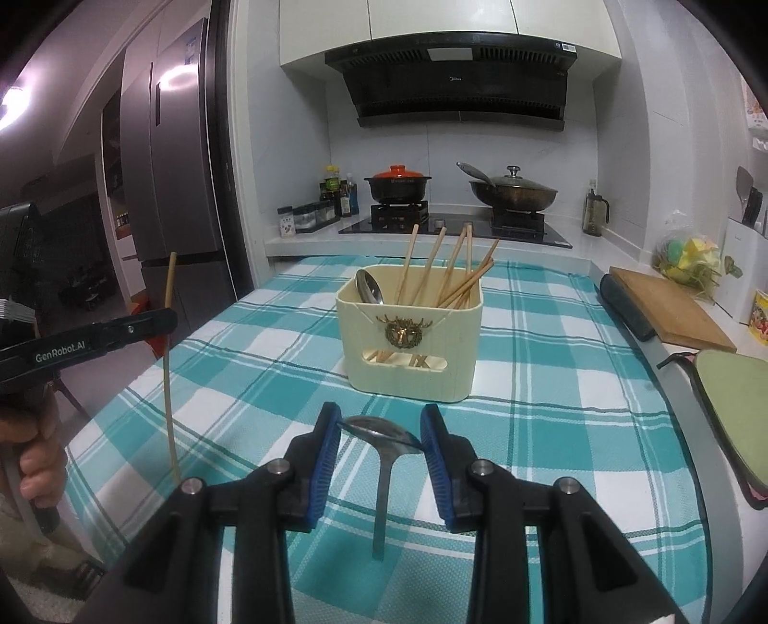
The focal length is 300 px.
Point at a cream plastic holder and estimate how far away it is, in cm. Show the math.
Pixel: (411, 345)
Edge pixels: (339, 323), (478, 338)
Span in pixels = sqrt((478 - 339)^2 + (338 - 323)^2) = 140 px
Actual span ≈ 15.1 cm
Depth = focal length * actual span / span in pixels = 300 * 15.1 / 140 = 32.4 cm
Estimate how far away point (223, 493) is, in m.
0.07
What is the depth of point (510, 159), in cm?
101.2
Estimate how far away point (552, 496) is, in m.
0.06
